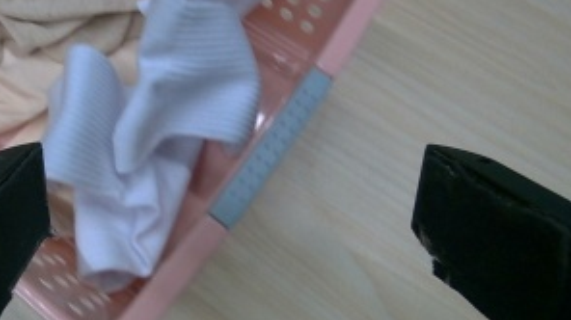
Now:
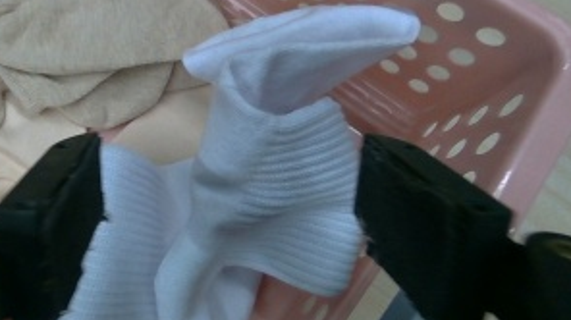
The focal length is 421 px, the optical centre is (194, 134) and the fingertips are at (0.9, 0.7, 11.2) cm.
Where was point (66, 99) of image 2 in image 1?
[51, 38]
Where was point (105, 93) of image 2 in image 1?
[80, 37]
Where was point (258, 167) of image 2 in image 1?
[178, 34]
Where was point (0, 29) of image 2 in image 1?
out of view
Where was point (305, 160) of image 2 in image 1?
[211, 35]
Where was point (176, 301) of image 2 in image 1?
[128, 144]
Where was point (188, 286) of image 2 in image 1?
[136, 131]
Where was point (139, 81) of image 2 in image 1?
[106, 29]
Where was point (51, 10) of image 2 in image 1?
out of view
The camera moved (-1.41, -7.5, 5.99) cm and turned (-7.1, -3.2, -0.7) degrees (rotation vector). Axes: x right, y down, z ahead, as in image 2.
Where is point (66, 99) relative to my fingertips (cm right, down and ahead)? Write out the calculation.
Match in image 1: (51, 38)
Lens distortion: small
Without the rotation = (51, 38) rotated by (7.1, 3.2, 0.7) degrees = (74, -18)
Shift in y = -18 - 99 = -117 px
Pixels from centre = -18 - 134 = -152 px
Depth = (focal length * move down - pixels from centre * move ahead) / shift = (421 * (-7.5) - (-152) * 5.99) / (-117) = (-3157.5 - (-910.48)) / (-117) = -2247.02 / (-117) = 19.2 cm
Right of the camera = (x - centre x) * depth / focal length = (66 - 194) * 19.2 / 421 = -5.8 cm
Down from the camera = (y - centre y) * depth / focal length = (99 - 134) * 19.2 / 421 = -1.6 cm
Offset = (right, down, depth) - fingertips = (-5.8, -1.6, 19.2) - (0.9, 0.7, 11.2) = (-6.7, -2.3, 8.0) cm
Is that point where the fingertips would close? no
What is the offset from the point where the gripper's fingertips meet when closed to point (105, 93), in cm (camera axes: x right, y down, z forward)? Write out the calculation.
Match in image 1: (80, 37)
Lens distortion: small
Without the rotation = (80, 37) rotated by (7.1, 3.2, 0.7) degrees = (103, -19)
Shift in y = -19 - 93 = -112 px
Pixels from centre = -19 - 134 = -153 px
Depth = (focal length * move down - pixels from centre * move ahead) / shift = (421 * (-7.5) - (-153) * 5.99) / (-112) = (-3157.5 - (-916.47)) / (-112) = -2241.03 / (-112) = 20.0 cm
Right of the camera = (x - centre x) * depth / focal length = (105 - 194) * 20.0 / 421 = -4.2 cm
Down from the camera = (y - centre y) * depth / focal length = (93 - 134) * 20.0 / 421 = -1.9 cm
Offset = (right, down, depth) - fingertips = (-4.2, -1.9, 20.0) - (0.9, 0.7, 11.2) = (-5.1, -2.6, 8.8) cm
Is that point where the fingertips would close? no
